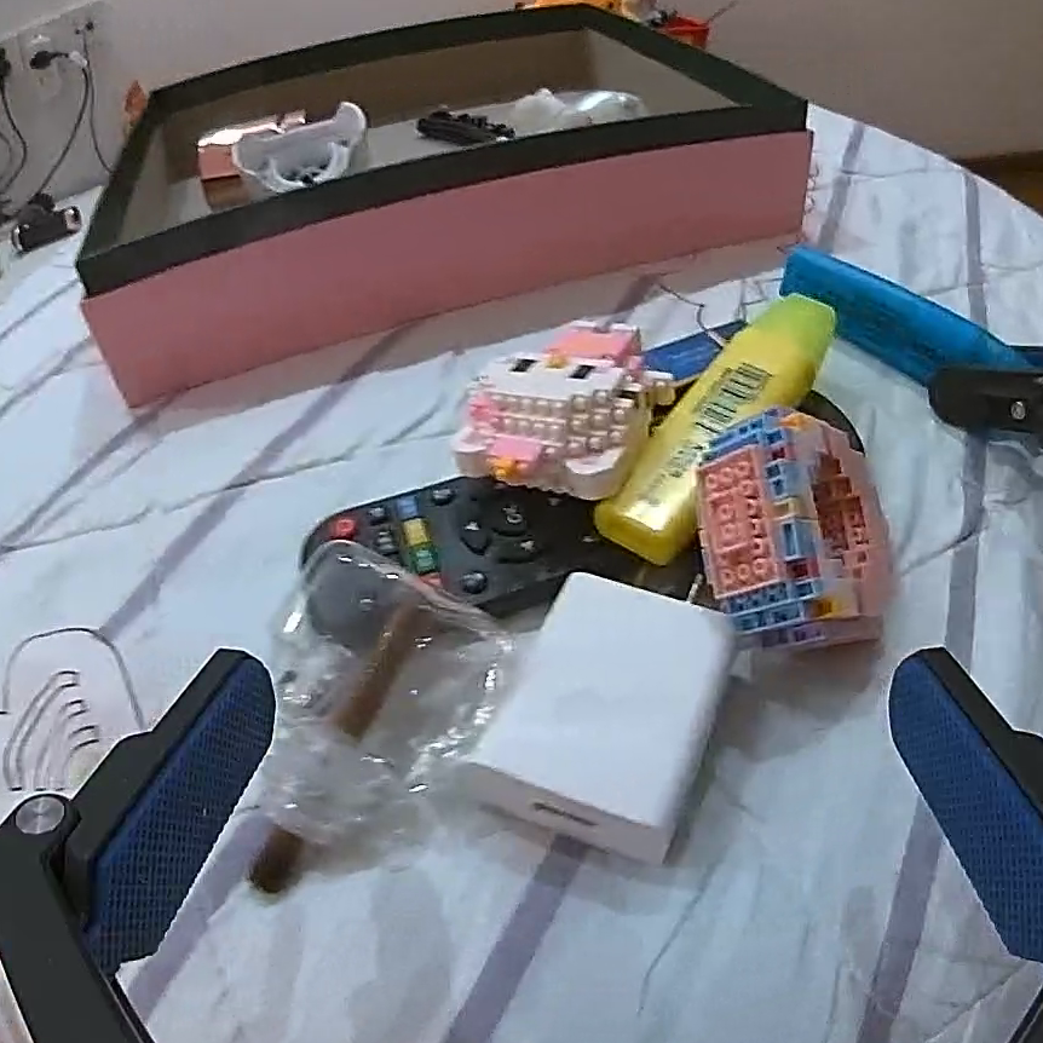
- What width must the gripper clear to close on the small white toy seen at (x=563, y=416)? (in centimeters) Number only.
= 4.3
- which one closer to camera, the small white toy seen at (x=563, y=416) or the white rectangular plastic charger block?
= white rectangular plastic charger block
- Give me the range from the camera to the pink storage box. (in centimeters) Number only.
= 22.1
